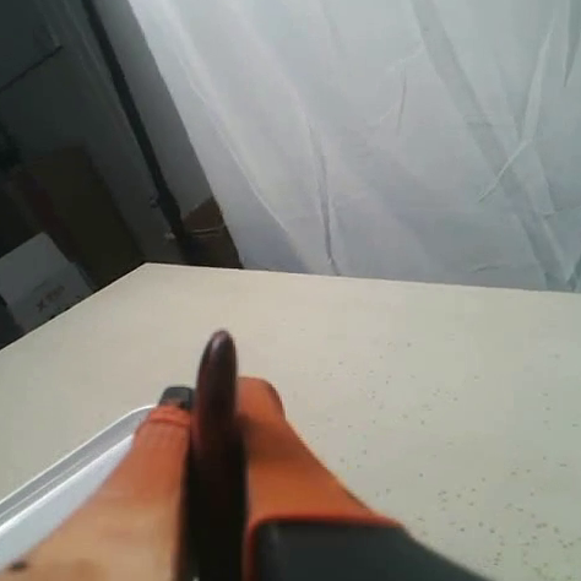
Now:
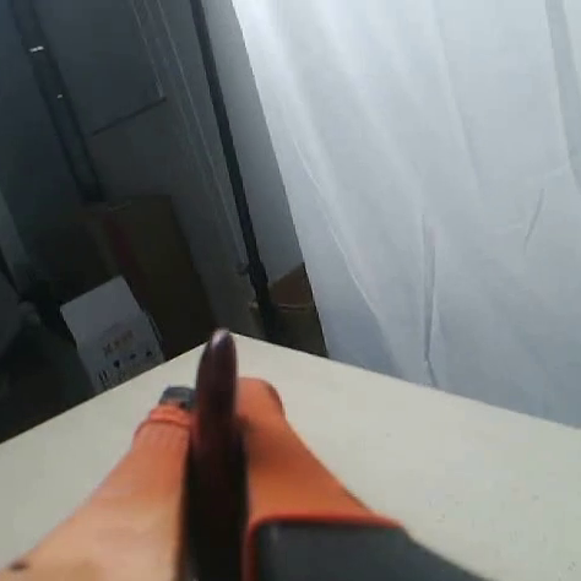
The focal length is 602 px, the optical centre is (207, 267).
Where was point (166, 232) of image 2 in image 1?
[85, 183]
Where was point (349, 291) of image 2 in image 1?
[254, 205]
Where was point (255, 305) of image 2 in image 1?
[172, 236]
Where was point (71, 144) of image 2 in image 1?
out of view
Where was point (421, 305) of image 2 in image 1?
[317, 207]
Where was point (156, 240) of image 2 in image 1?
[76, 193]
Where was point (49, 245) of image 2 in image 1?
out of view
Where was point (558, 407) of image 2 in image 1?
[444, 279]
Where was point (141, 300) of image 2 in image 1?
[69, 255]
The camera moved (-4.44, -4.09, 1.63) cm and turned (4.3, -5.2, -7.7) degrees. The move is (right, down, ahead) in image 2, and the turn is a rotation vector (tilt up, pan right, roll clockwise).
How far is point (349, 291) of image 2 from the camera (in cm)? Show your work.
Match in image 1: (254, 205)
Lens distortion: small
With the camera's turn undone = (254, 205) rotated by (-4.3, 5.2, 7.7) degrees = (314, 260)
Shift in x = 314 − 349 = -35 px
Pixels from centre = 314 − 207 = 107 px
Depth = (focal length × move right − pixels from centre × move ahead) / shift = (602 × (-4.44) − 107 × 1.63) / (-35) = (-2672.88 − 174.41) / (-35) = -2847.29 / (-35) = 81.4 cm
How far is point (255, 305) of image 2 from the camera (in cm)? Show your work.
Match in image 1: (172, 236)
Lens distortion: small
With the camera's turn undone = (172, 236) rotated by (-4.3, 5.2, 7.7) degrees = (228, 280)
Shift in x = 228 − 255 = -27 px
Pixels from centre = 228 − 207 = 21 px
Depth = (focal length × move right − pixels from centre × move ahead) / shift = (602 × (-4.44) − 21 × 1.63) / (-27) = (-2672.88 − 34.23) / (-27) = -2707.11 / (-27) = 100.3 cm
